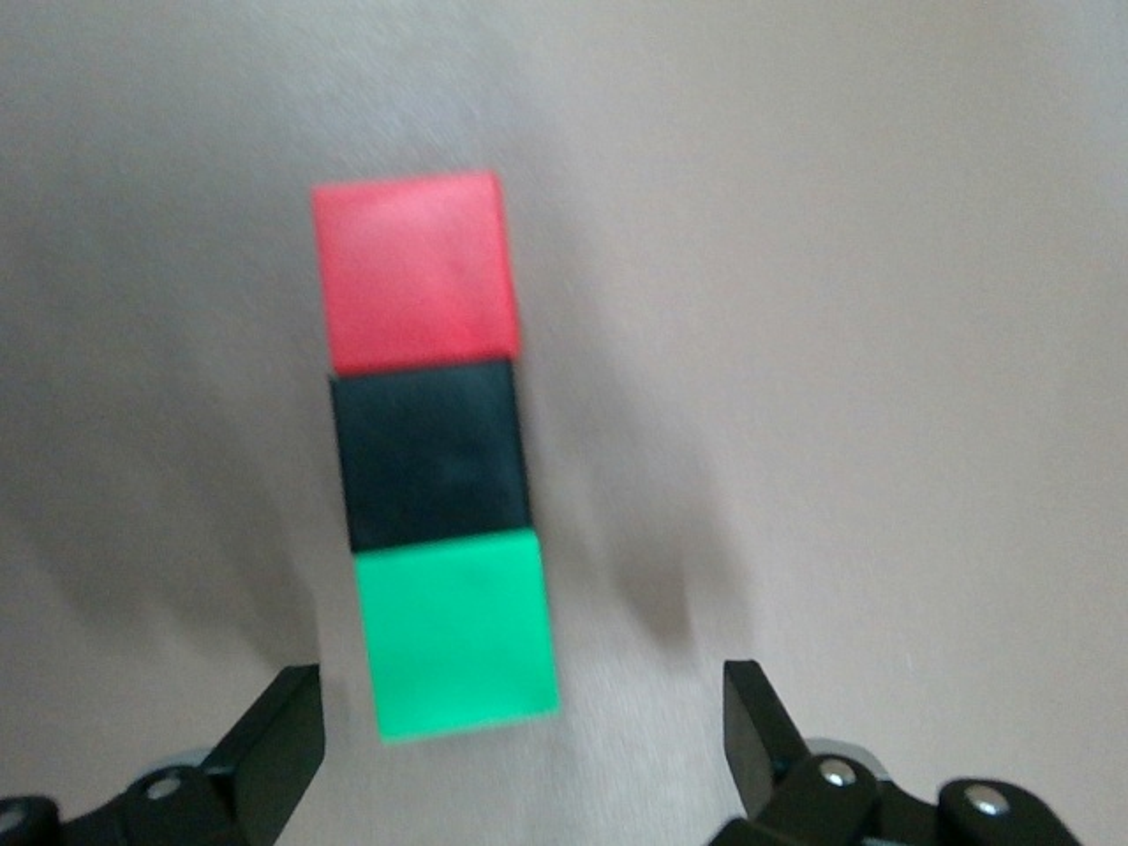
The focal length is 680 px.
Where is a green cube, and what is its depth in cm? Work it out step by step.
Location: (452, 608)
Opposite edges: (444, 540), (472, 728)
Size in pixels = √((472 - 444)² + (728 - 540)²) = 190 px
Actual size ≈ 3.5 cm
Depth = focal length × actual size / size in pixels = 680 × 3.5 / 190 = 12.5 cm
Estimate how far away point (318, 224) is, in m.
0.124
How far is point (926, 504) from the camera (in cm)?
17.6
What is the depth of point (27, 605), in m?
0.154
